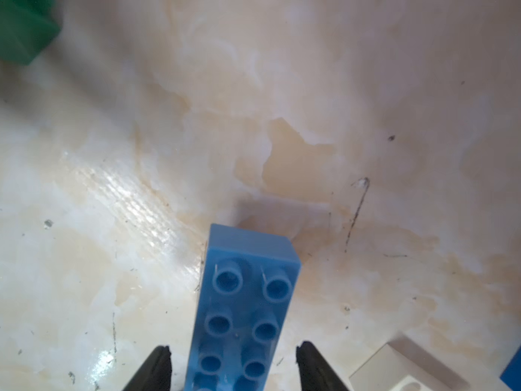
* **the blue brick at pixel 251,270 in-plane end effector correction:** 0.5 centimeters to the right and 3.6 centimeters up.
